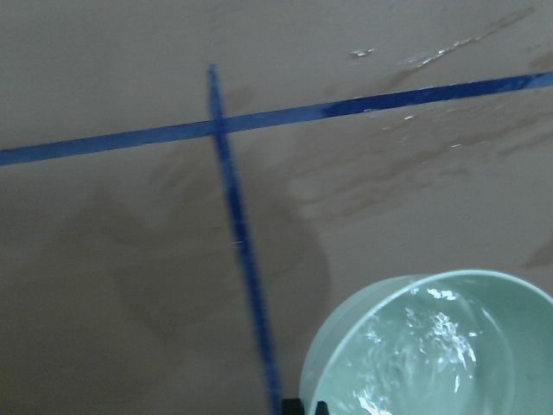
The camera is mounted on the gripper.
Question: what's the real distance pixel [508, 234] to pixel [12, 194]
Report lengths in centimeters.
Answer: Roughly 33.4 centimeters.

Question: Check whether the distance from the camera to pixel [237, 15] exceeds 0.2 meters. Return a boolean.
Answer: True

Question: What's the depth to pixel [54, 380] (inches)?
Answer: Roughly 10.0 inches.

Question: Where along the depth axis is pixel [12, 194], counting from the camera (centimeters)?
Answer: Roughly 25.1 centimeters.

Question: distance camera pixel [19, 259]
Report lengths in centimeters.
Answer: Roughly 25.2 centimeters.

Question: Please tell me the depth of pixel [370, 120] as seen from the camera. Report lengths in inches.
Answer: Roughly 10.8 inches.

